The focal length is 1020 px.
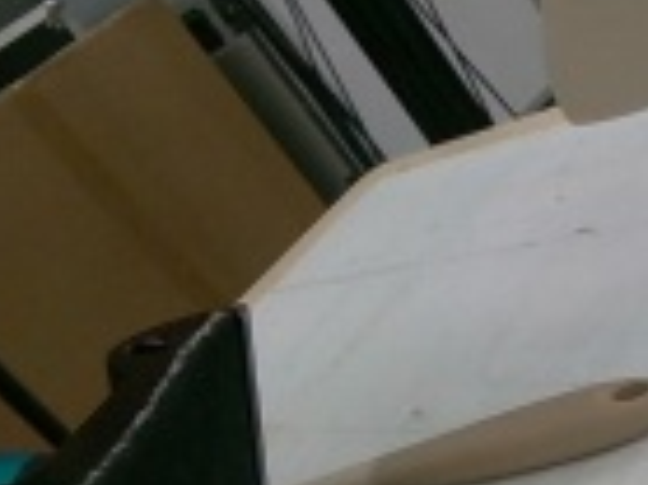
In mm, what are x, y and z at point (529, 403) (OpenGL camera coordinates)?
(70, -55, -338)

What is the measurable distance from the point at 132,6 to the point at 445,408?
1.973 meters

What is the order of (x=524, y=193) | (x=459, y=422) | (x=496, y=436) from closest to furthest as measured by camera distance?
(x=496, y=436), (x=459, y=422), (x=524, y=193)

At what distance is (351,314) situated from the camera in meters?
0.583

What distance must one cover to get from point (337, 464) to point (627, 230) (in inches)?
6.42

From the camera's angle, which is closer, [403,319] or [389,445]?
[389,445]

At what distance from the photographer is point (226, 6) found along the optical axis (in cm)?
243.1

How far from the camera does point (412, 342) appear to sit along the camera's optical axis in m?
0.493

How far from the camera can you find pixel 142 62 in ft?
7.346

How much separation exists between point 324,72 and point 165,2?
80.2cm

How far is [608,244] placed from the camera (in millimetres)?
438

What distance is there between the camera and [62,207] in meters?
2.113

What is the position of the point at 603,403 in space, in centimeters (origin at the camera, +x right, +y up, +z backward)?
(8.8, -5.1, -30.8)

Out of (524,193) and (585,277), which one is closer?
(585,277)

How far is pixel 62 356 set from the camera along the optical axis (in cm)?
208.7

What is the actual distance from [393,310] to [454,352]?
0.093m

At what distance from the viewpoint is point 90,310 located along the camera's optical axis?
2114 mm

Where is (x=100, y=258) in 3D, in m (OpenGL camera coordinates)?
(-0.425, -0.037, -2.131)

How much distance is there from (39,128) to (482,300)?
1.767m

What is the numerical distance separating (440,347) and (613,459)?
165 mm

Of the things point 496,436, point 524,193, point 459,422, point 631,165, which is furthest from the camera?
point 524,193

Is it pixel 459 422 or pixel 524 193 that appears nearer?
pixel 459 422

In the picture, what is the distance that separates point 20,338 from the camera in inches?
81.11
